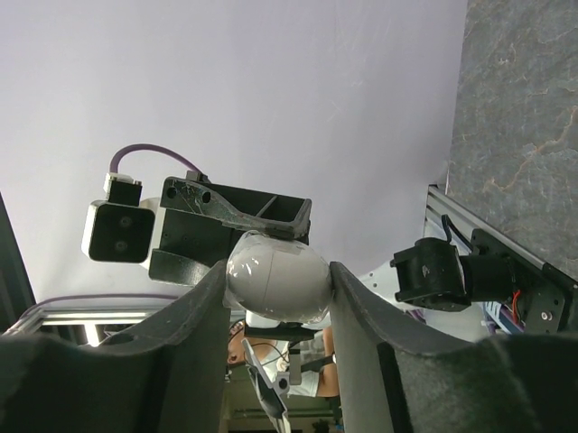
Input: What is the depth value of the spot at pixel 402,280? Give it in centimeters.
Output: 12.0
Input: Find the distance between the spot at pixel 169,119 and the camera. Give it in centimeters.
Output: 70.4
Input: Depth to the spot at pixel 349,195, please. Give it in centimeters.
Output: 76.1
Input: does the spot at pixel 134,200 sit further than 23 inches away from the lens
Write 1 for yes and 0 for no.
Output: 0
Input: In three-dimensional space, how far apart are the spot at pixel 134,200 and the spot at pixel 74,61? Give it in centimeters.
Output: 57.2
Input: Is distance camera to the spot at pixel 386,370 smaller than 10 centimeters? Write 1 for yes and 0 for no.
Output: 1
